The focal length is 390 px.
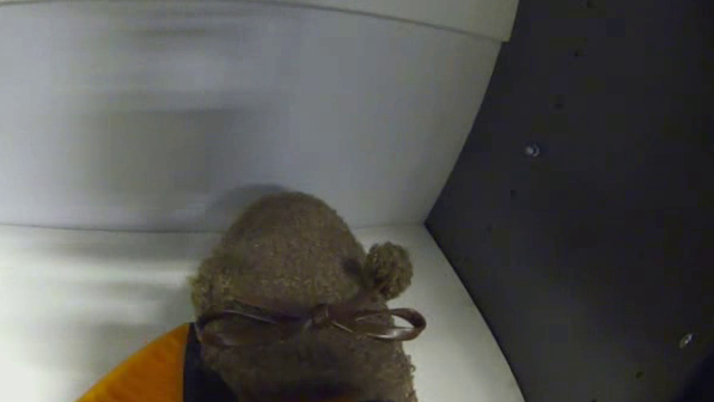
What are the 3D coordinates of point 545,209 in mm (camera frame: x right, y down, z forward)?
(106, 9, 199)

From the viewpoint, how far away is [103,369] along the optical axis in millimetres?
137

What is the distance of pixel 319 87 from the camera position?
18.7cm

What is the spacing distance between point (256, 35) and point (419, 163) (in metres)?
0.140

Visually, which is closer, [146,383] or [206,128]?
[146,383]

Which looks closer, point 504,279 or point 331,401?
point 331,401

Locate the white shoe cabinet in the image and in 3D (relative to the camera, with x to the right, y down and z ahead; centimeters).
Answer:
(181, 119), at (-8.3, -4.5, 17.0)

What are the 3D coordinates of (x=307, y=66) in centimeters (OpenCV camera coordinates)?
(-2.0, -7.3, 17.6)

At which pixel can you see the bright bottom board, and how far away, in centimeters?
(2, 335), 12.2 centimeters

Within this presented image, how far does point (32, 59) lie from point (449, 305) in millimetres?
282

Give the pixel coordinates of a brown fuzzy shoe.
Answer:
(296, 275)

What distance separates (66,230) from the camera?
193mm

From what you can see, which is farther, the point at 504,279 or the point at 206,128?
the point at 504,279

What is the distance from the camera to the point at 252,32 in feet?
0.502

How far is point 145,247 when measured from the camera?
206 mm

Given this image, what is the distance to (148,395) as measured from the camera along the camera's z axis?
81 millimetres

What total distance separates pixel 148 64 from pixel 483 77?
0.615ft

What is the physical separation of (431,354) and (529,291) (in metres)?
0.068

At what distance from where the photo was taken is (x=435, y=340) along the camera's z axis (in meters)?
0.220

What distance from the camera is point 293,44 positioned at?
16.4 cm
